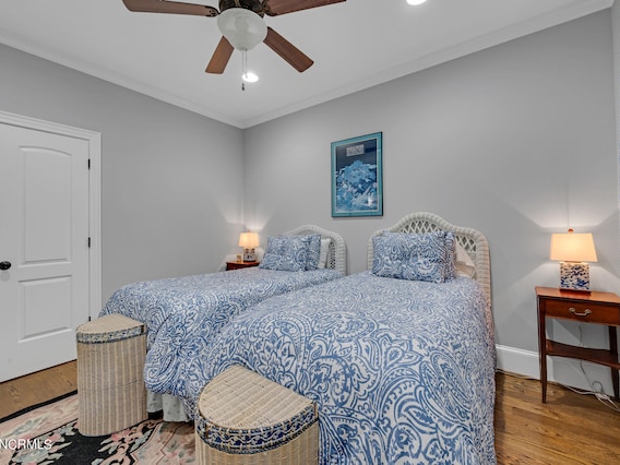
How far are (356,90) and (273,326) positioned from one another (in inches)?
118

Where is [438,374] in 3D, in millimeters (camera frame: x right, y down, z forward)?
(446, 496, 1083)

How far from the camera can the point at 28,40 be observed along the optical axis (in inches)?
102

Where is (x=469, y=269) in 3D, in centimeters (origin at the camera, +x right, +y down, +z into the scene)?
(142, 32, 277)

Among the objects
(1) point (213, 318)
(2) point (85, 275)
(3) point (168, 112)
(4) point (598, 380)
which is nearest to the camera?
(1) point (213, 318)

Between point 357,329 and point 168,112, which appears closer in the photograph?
point 357,329

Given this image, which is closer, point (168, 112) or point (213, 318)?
point (213, 318)

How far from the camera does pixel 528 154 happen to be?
101 inches

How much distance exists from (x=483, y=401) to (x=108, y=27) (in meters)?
3.57

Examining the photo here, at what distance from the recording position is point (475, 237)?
2766mm

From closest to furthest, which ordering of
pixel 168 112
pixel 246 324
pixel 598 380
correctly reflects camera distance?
pixel 246 324 → pixel 598 380 → pixel 168 112

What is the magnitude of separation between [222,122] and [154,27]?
188cm

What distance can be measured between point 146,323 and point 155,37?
7.72 ft

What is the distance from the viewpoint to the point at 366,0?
7.31ft

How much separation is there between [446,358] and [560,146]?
7.33 ft

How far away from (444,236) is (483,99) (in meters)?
1.29

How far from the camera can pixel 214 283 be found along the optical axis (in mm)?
2465

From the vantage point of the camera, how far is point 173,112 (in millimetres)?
3758

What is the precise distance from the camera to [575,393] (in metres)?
2.31

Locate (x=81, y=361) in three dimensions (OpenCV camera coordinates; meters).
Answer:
(-1.36, 0.77, 1.81)

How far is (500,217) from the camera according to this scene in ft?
8.81

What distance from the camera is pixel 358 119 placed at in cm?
352

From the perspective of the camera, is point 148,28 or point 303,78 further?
point 303,78
